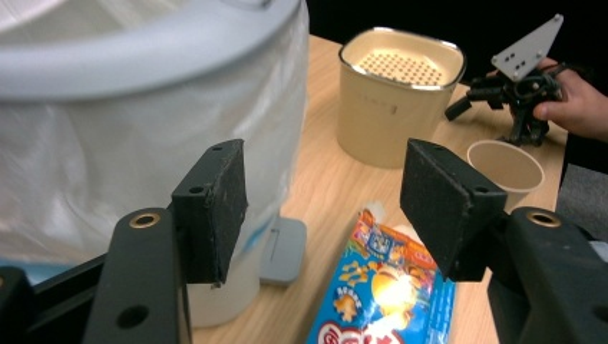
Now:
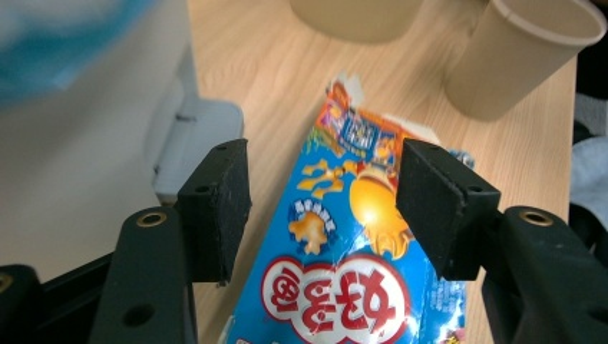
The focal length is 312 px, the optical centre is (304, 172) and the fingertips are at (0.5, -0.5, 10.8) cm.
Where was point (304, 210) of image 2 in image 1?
[342, 293]
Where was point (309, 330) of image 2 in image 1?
out of view
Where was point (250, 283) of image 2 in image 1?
[310, 335]
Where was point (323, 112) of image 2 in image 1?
[356, 229]
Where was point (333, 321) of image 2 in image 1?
out of view
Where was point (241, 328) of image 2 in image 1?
out of view
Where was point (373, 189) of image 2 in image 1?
[387, 281]
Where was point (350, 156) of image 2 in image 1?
[373, 258]
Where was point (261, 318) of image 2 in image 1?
out of view
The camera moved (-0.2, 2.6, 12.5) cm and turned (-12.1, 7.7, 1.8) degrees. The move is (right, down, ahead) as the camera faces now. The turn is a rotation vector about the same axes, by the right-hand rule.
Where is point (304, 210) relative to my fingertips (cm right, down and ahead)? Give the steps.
In image 1: (342, 293)
Lens distortion: small, but the parallax is too slight for a reliable depth
Estimated depth ~ 16.4 cm
Right of the camera = (x - centre x) * depth / focal length = (304 - 304) * 16.4 / 312 = 0.0 cm
Down from the camera = (y - centre y) * depth / focal length = (210 - 172) * 16.4 / 312 = 2.0 cm
Offset = (right, down, depth) - fingertips = (0.0, 2.0, 16.4) - (0.5, -0.5, 10.8) = (-0.5, 2.5, 5.6) cm
Between the fingers? no
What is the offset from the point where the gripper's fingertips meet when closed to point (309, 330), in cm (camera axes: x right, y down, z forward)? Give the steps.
In image 1: out of view, so can't triangulate
Estimated depth ~ 13.8 cm
Right of the camera = (x - centre x) * depth / focal length = (309 - 304) * 13.8 / 312 = 0.2 cm
Down from the camera = (y - centre y) * depth / focal length = (330 - 172) * 13.8 / 312 = 7.0 cm
Offset = (right, down, depth) - fingertips = (0.2, 7.0, 13.8) - (0.5, -0.5, 10.8) = (-0.3, 7.5, 3.0) cm
Between the fingers? no
